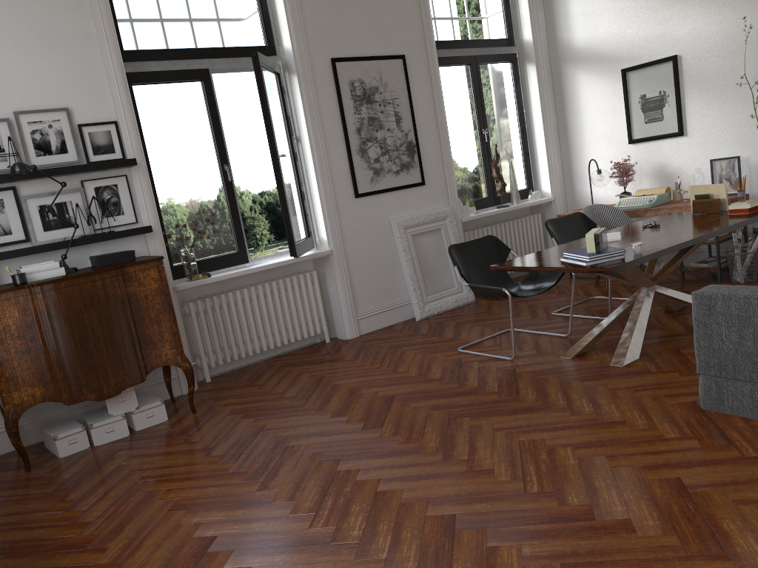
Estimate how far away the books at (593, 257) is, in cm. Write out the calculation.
Edge pixels: (560, 258), (625, 254)
Physical size ≈ 41.4 cm
Apparent size = √((625 - 560)² + (258 - 254)²) = 65 px
Focal length ≈ 660 px
Depth = focal length × physical size / apparent size = 660 × 41.4 / 65 = 420.4 cm
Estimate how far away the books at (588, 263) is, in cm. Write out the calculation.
Edge pixels: (560, 262), (624, 258)
Physical size ≈ 41.2 cm
Apparent size = √((624 - 560)² + (262 - 258)²) = 64 px
Depth = focal length × physical size / apparent size = 660 × 41.2 / 64 = 424.9 cm
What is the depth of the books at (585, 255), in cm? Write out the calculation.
Edge pixels: (562, 255), (625, 251)
Physical size ≈ 40.1 cm
Apparent size = √((625 - 562)² + (255 - 251)²) = 63 px
Depth = focal length × physical size / apparent size = 660 × 40.1 / 63 = 420.1 cm
